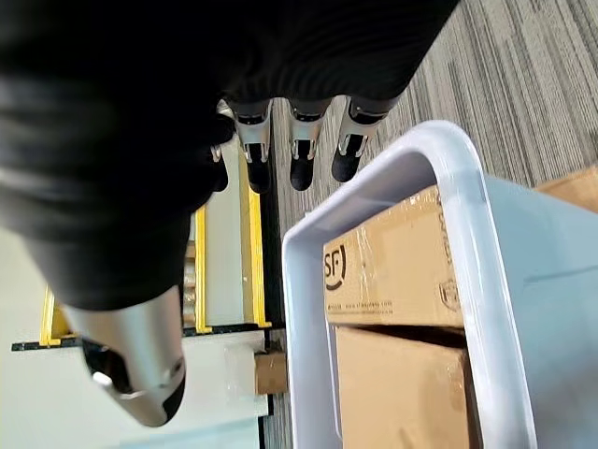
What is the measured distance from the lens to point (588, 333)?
23.8cm

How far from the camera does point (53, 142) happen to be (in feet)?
0.15

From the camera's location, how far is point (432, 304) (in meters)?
0.25

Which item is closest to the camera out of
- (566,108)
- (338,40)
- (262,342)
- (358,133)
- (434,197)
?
(338,40)

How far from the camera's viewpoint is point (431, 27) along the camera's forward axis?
6.2cm

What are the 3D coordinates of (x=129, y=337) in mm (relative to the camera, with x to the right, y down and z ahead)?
(-36, 23, 69)

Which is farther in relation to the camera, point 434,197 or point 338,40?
point 434,197

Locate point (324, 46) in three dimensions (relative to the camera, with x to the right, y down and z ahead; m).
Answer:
(0.008, -0.041, 0.063)

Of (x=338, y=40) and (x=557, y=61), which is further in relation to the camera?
(x=557, y=61)

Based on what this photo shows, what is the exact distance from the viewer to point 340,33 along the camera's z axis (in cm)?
6.0

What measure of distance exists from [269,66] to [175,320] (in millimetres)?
64

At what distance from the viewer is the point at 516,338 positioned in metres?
0.17

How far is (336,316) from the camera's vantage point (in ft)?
1.34

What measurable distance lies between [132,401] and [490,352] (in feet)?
0.62

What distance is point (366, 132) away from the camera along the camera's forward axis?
0.13m

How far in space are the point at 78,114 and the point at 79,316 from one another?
0.04 metres

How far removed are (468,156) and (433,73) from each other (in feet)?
2.21

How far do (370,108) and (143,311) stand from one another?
0.10 m

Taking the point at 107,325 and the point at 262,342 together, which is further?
the point at 262,342

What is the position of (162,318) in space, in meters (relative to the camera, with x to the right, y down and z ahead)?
(-0.029, 0.019, 0.071)

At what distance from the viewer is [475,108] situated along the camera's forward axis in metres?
0.62

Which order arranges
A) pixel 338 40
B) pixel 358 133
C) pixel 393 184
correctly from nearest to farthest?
1. pixel 338 40
2. pixel 358 133
3. pixel 393 184

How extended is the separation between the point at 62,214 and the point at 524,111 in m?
0.71
